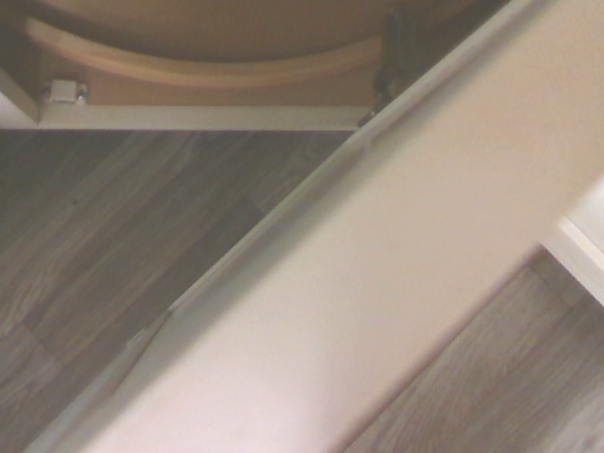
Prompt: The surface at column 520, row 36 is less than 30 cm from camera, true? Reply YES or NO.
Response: YES

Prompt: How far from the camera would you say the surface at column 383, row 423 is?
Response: 90.9 cm

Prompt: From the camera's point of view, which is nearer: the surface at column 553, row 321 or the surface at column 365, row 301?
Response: The surface at column 365, row 301

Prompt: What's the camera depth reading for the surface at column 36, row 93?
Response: 78.0 cm

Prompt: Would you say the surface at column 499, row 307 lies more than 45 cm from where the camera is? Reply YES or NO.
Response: YES

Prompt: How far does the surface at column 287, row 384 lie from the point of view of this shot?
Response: 11.0 cm

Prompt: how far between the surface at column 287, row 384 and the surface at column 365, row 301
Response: 1.4 cm

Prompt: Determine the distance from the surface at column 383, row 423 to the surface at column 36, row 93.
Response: 47.5 cm

